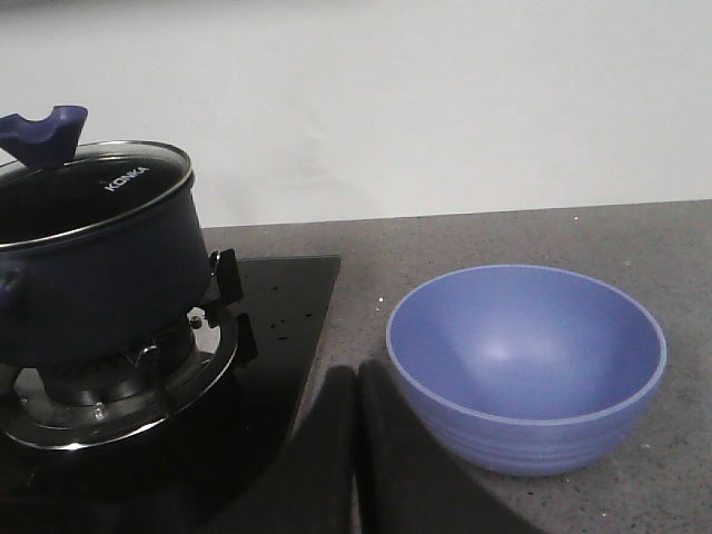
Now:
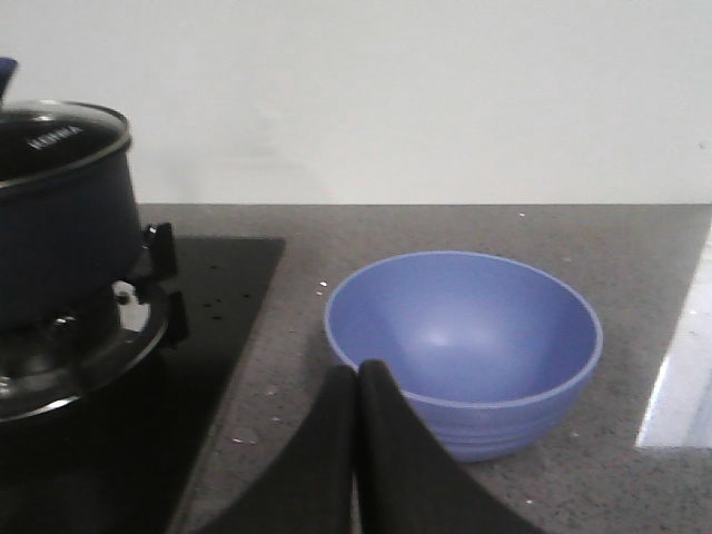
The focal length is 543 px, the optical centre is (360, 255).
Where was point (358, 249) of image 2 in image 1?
[412, 263]
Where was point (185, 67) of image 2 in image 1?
[237, 97]
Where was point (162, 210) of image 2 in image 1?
[222, 234]
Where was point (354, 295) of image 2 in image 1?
[414, 313]
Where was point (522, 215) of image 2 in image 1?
[576, 218]
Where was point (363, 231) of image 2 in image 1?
[415, 245]
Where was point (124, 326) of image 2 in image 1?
[199, 349]
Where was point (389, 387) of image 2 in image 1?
on the gripper
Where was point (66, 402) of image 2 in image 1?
[155, 423]
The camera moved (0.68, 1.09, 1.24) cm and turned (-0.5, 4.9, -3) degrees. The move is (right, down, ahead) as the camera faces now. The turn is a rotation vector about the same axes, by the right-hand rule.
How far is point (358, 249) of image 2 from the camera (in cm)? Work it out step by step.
Match in image 1: (412, 263)
Lens distortion: small
With the camera's turn undone = (412, 263) rotated by (0.5, -4.9, 3) degrees = (365, 260)
Disparity in y = 260 − 249 = 11 px
Pixels from centre = 260 − 255 = 5 px
Depth = (focal length × move down − pixels from centre × move ahead) / disparity = (543 × 1.09 − 5 × 1.24) / 11 = (591.87 − 6.2) / 11 = 585.67 / 11 = 53.2 cm
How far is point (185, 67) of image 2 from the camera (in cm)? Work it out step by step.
Match in image 1: (237, 97)
Lens distortion: small
With the camera's turn undone = (237, 97) rotated by (0.5, -4.9, 3) degrees = (196, 81)
Disparity in y = 81 − 67 = 14 px
Pixels from centre = 81 − 255 = -174 px
Depth = (focal length × move down − pixels from centre × move ahead) / disparity = (543 × 1.09 − (-174) × 1.24) / 14 = (591.87 − (-215.76)) / 14 = 807.63 / 14 = 57.7 cm
